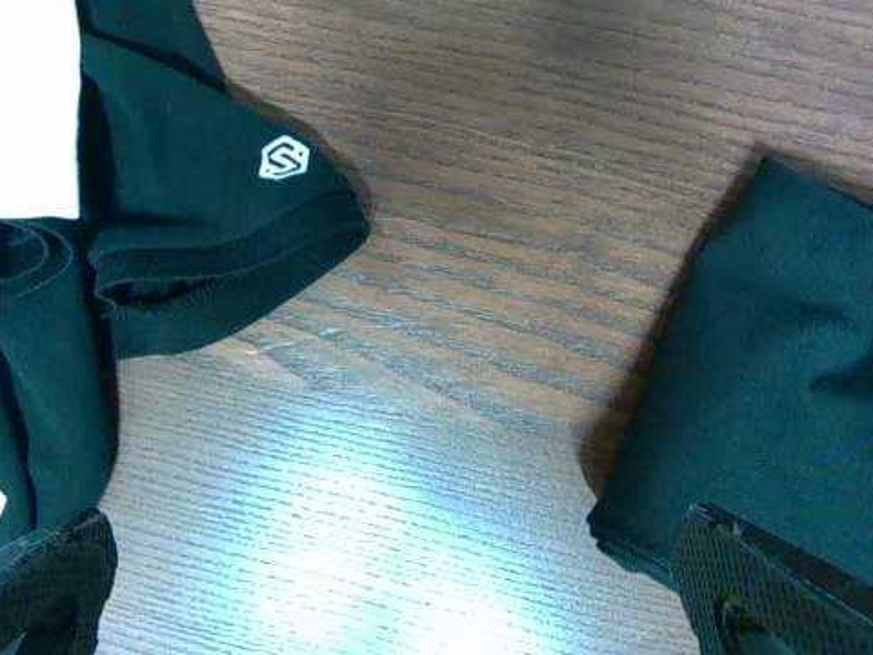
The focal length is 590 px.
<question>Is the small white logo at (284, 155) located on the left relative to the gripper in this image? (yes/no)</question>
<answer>Yes.</answer>
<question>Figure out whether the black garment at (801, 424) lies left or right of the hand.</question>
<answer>Right.</answer>
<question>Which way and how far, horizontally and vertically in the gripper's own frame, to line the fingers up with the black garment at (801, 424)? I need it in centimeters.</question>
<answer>Right: 14.1 centimeters; down: 4.8 centimeters.</answer>
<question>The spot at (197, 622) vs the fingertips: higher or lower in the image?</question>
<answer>Lower.</answer>
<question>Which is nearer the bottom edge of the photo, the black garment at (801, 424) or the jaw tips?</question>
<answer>The jaw tips.</answer>
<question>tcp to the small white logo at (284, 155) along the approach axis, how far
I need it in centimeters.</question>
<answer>Approximately 14.9 centimeters.</answer>
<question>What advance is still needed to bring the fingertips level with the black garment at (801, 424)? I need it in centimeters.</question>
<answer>Approximately 9.8 centimeters.</answer>
